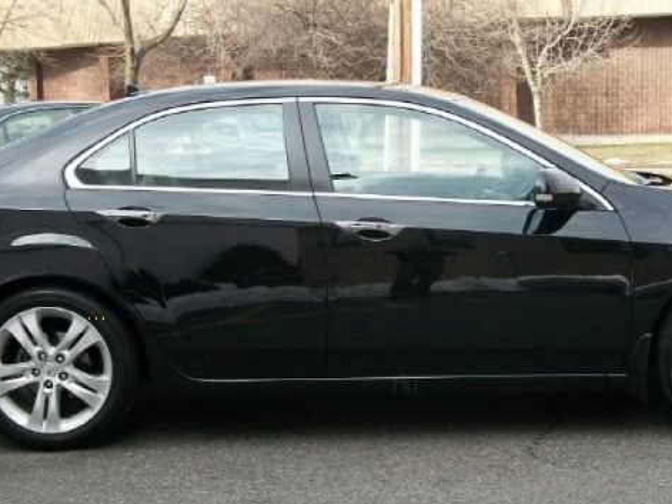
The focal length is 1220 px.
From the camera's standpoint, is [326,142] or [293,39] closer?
[326,142]

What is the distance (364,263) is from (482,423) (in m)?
1.09

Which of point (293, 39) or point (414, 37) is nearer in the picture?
point (414, 37)

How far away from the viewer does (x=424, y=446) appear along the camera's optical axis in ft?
18.0

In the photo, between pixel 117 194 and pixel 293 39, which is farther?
pixel 293 39

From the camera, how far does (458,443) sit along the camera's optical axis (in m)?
5.52

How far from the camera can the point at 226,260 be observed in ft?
17.7

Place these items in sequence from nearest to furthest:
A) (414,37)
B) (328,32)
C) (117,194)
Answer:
(117,194)
(414,37)
(328,32)

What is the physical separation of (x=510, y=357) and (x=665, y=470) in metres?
0.82

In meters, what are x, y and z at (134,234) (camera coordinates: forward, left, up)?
(5.43, 0.89, 0.08)

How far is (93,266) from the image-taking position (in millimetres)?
5404

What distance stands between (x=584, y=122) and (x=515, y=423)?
37457mm

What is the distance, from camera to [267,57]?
3899cm

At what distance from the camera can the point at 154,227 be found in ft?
17.8

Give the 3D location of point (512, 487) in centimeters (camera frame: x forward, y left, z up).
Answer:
(487, -71, -95)

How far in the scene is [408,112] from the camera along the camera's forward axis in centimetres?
557

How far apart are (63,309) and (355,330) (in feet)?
4.26

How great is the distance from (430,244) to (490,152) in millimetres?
547

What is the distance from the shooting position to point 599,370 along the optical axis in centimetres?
539

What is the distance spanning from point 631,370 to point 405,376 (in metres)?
1.00

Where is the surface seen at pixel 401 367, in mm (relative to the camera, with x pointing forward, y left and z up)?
(5399, -292, -514)

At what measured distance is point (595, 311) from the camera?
17.5ft

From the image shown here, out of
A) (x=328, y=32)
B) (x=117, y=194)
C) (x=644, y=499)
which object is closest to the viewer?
(x=644, y=499)
